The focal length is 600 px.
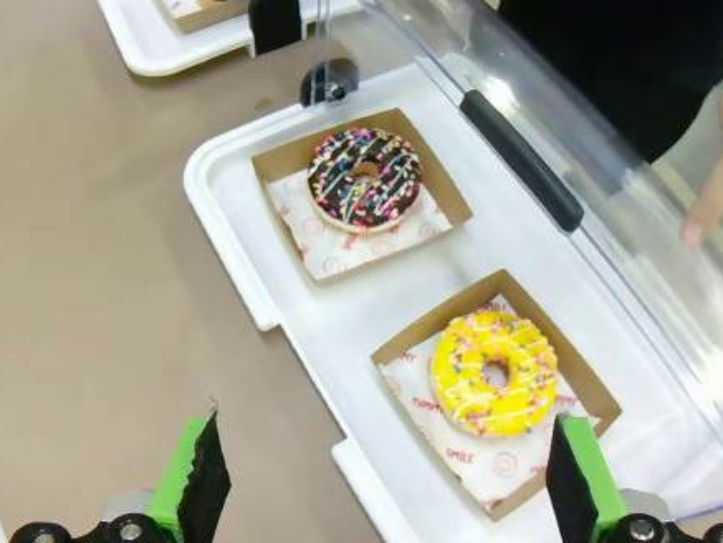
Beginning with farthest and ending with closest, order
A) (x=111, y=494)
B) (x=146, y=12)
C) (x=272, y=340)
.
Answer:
1. (x=146, y=12)
2. (x=272, y=340)
3. (x=111, y=494)

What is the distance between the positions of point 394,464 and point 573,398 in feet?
0.467

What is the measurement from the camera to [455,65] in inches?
13.31

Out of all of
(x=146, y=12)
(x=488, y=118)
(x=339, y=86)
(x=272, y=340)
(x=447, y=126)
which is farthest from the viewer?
(x=146, y=12)

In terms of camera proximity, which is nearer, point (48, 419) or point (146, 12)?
point (48, 419)

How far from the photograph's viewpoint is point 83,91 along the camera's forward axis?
1.832 feet

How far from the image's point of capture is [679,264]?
0.934ft

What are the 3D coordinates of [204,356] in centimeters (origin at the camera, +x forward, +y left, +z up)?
(44.1, 11.9, -6.4)

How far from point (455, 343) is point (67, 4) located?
0.609m

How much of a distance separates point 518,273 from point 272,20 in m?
0.342

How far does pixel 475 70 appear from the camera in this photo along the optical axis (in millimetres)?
338

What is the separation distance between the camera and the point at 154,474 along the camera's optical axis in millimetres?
398

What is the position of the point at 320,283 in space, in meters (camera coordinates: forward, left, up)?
(0.450, 0.031, -0.009)

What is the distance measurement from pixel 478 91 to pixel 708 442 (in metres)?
0.333

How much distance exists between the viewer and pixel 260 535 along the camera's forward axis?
38.4 centimetres

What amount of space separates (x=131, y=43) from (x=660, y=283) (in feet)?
1.755

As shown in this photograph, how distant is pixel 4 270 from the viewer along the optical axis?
1.520 feet

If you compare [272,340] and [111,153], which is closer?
[272,340]

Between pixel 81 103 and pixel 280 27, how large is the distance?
0.218m

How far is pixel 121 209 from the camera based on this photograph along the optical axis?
0.496 m

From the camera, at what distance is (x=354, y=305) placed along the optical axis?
0.461m

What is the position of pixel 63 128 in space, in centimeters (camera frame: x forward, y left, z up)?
(53.5, 29.6, 14.1)
